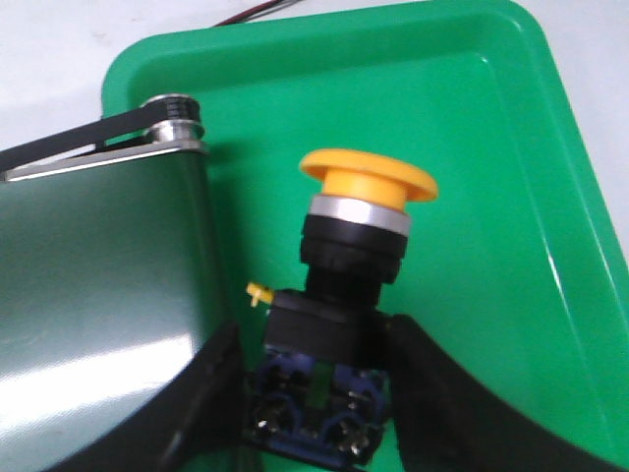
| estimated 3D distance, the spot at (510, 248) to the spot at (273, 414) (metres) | 0.225 |
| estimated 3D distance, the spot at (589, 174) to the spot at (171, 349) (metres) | 0.244 |
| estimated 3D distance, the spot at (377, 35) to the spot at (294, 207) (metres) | 0.118 |
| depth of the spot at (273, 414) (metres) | 0.112 |
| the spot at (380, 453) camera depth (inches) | 10.1 |
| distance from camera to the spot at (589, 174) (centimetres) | 27.9 |
